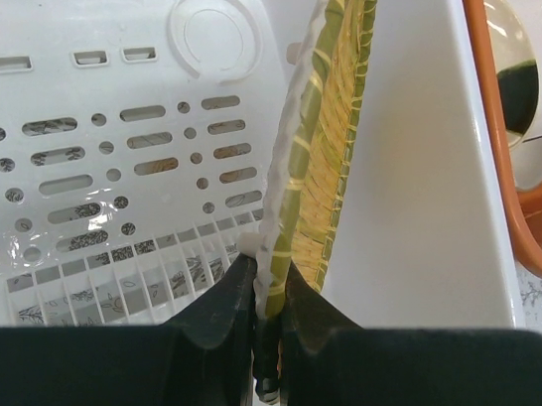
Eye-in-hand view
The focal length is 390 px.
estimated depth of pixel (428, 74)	21.1 centimeters.
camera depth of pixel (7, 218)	22.6 centimeters.
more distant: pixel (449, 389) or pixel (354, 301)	Pixel (354, 301).
